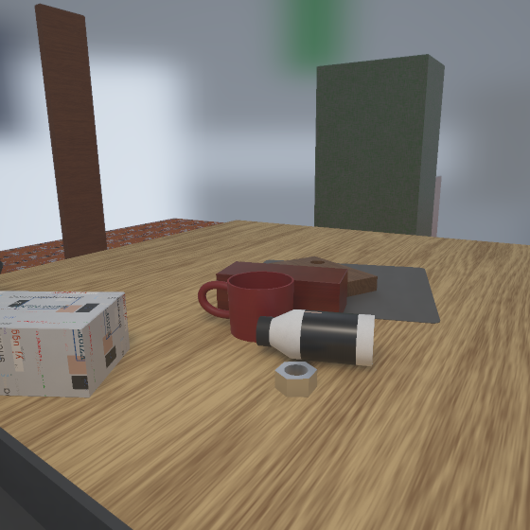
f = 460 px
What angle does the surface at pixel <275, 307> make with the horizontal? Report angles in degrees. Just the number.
88
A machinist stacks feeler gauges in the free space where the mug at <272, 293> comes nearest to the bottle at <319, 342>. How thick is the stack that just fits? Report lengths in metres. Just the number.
0.01
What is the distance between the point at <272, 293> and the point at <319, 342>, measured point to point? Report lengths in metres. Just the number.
0.08
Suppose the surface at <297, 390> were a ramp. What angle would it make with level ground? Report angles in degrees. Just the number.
90
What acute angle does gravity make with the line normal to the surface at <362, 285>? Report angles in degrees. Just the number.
90
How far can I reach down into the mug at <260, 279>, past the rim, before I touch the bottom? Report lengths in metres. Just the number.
0.06
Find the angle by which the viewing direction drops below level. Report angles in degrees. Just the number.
14
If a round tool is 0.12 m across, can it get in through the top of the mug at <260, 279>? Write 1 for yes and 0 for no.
0
